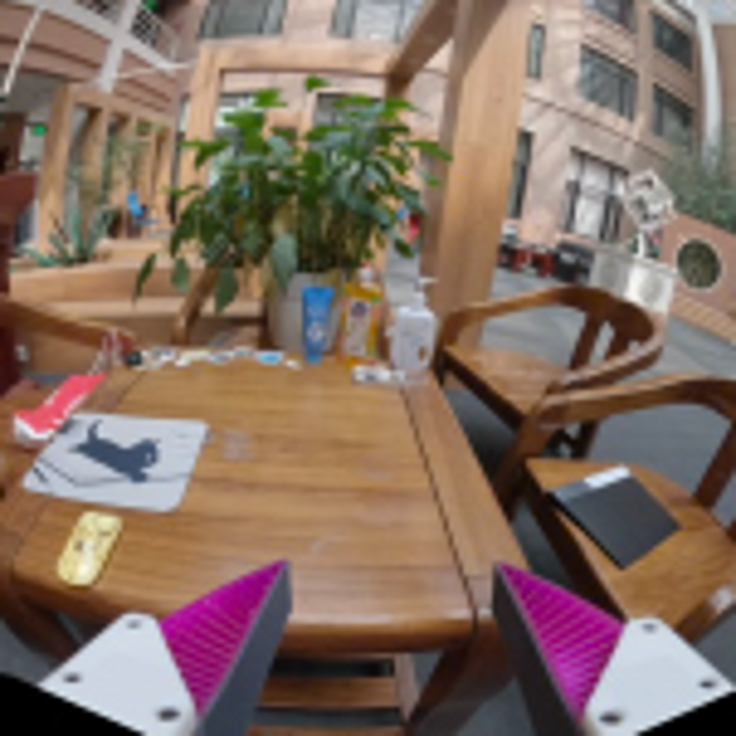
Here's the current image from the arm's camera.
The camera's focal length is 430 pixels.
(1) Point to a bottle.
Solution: column 411, row 333
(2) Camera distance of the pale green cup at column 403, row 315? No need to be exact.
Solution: Pale green cup not visible
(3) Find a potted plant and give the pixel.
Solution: column 294, row 187
